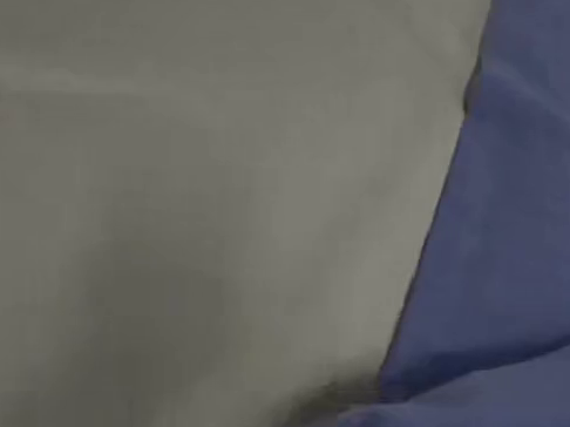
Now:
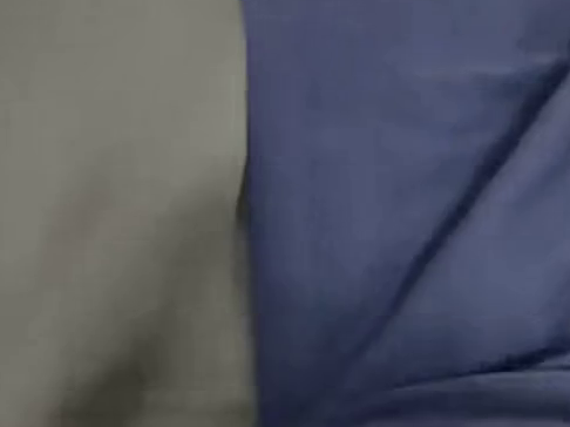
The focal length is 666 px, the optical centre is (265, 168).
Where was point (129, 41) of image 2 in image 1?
[240, 299]
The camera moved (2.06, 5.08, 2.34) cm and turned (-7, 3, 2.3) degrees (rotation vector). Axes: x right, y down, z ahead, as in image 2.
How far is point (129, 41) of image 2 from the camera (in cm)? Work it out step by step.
In image 1: (240, 299)
Lens distortion: small
With the camera's turn undone = (240, 299) rotated by (7, -3, -2.3) degrees = (209, 218)
Shift in y = 218 - 41 = 177 px
Pixels from centre = 218 - 168 = 50 px
Depth = (focal length × move down - pixels from centre × move ahead) / shift = (666 × 5.08 - 50 × 2.34) / 177 = (3383.28 - 117) / 177 = 3266.28 / 177 = 18.5 cm
